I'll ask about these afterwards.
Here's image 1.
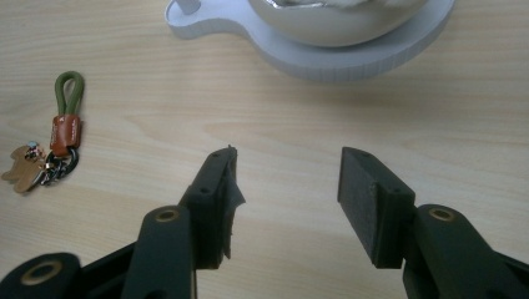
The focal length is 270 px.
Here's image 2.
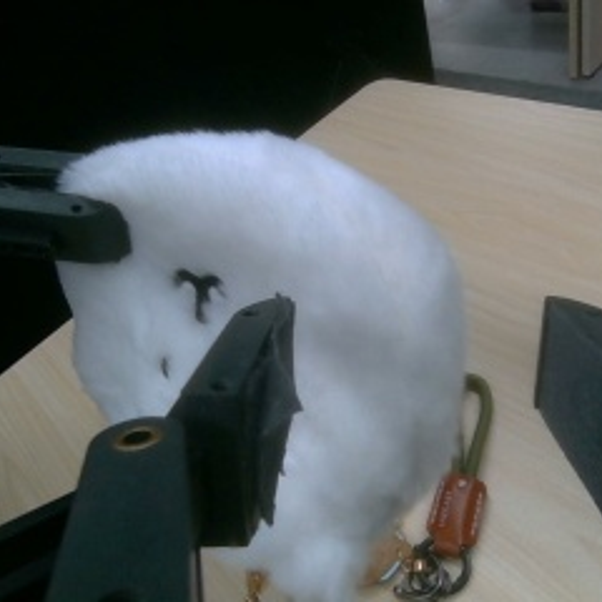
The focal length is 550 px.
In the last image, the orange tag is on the right.
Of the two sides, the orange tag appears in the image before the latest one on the left.
